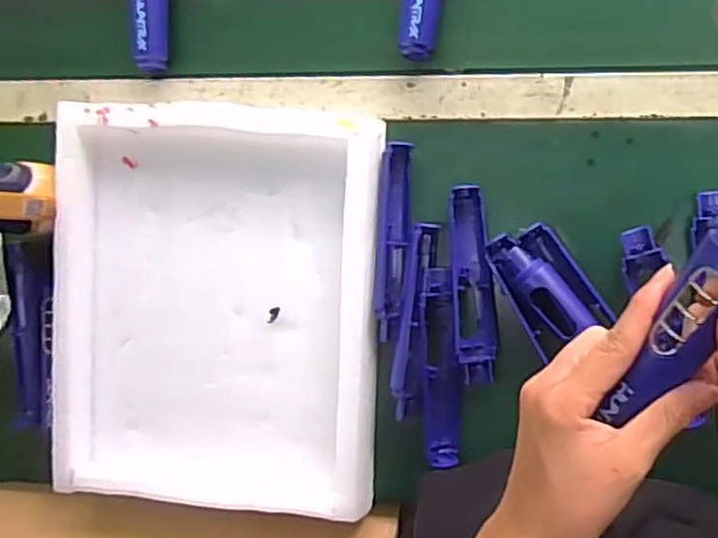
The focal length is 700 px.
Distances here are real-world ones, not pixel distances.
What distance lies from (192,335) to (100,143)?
7.41 inches

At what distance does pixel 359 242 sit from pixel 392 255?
0.112ft

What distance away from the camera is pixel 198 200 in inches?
26.29

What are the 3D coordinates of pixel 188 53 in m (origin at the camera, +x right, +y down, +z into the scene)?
(-0.149, -0.199, 0.690)

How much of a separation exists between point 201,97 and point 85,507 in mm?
411

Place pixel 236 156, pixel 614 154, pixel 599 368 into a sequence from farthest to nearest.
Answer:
pixel 236 156 → pixel 614 154 → pixel 599 368

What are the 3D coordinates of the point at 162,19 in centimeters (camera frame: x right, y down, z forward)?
(-17.0, -22.6, 68.5)

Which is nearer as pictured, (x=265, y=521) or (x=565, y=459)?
(x=565, y=459)

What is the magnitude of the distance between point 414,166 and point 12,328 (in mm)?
422

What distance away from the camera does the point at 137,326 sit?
2.317 ft

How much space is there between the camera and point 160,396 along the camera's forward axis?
2.327 ft

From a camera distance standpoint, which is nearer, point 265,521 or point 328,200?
point 328,200

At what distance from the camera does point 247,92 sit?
2.202ft

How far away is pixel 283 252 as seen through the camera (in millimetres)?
651

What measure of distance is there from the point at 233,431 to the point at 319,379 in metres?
0.106

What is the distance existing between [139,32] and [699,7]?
0.493 metres

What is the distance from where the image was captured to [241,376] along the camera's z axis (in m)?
0.677

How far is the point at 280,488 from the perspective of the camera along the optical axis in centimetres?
65.2

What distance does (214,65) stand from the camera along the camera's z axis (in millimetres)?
692

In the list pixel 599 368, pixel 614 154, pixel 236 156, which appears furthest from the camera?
pixel 236 156

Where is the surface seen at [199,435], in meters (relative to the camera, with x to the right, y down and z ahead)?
(-0.142, 0.156, 0.697)

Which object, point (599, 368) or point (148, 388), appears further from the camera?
point (148, 388)

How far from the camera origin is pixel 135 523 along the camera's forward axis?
0.733 meters
